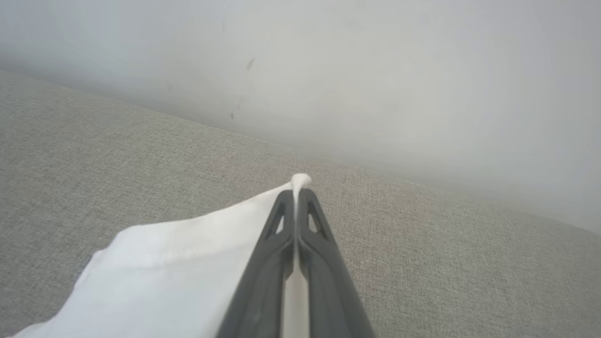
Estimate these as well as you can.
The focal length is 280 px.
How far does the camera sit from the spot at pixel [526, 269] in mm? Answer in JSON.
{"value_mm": 194}
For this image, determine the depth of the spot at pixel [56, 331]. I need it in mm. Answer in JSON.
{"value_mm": 124}
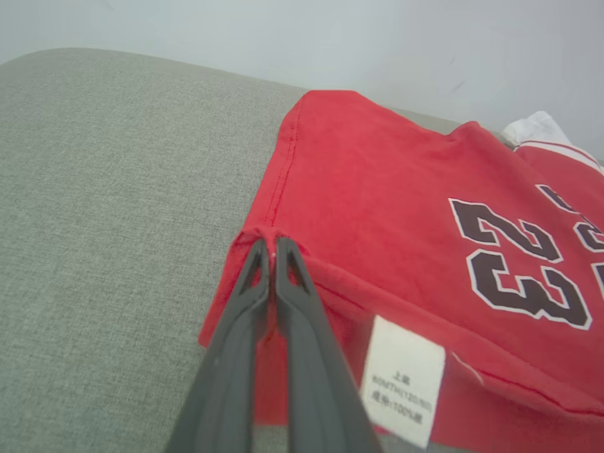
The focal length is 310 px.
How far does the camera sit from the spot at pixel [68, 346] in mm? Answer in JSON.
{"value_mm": 121}
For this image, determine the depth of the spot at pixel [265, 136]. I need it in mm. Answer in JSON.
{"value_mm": 252}
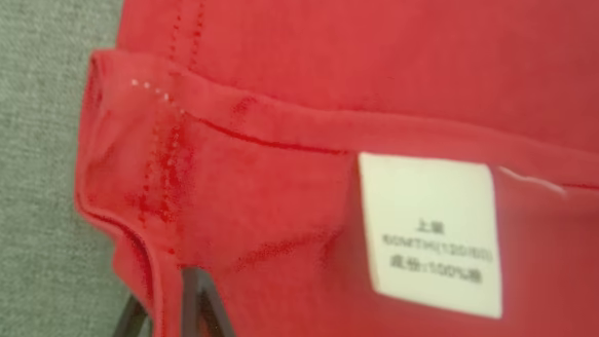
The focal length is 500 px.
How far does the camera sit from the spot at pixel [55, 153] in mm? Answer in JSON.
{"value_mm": 98}
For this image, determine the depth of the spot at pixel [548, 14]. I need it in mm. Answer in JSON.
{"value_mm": 154}
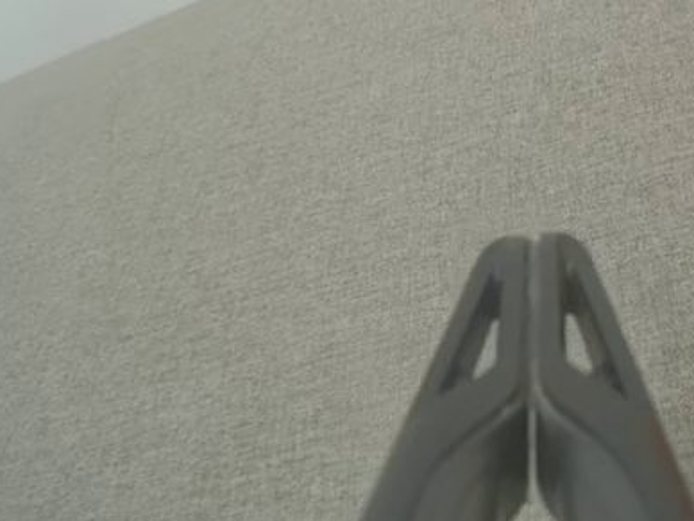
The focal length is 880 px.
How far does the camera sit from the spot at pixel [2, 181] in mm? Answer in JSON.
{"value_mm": 408}
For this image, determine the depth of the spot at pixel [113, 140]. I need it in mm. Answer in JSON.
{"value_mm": 382}
